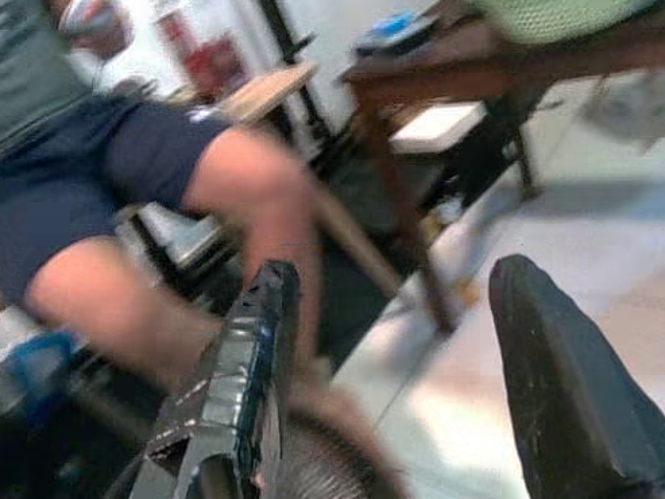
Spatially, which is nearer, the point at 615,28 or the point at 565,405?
the point at 565,405

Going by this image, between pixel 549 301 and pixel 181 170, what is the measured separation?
0.766 meters

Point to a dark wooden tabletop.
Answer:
(540, 62)

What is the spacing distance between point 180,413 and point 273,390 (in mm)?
13

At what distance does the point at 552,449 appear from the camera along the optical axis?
0.076 metres

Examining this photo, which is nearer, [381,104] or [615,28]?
[615,28]

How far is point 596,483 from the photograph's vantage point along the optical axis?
0.216ft

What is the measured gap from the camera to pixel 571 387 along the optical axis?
72 mm

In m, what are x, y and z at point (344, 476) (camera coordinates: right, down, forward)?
(0.013, 0.246, 0.609)

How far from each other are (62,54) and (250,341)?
0.914 m

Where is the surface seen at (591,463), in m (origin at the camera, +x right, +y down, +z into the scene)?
(0.031, 0.025, 0.067)

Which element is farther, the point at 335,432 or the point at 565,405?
the point at 335,432

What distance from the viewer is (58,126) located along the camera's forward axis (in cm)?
79.2

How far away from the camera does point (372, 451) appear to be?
63.3 cm

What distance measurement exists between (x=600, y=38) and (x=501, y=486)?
0.753 m

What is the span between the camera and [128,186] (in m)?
0.813

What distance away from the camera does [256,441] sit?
2.81 inches

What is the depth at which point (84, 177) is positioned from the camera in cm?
78.3
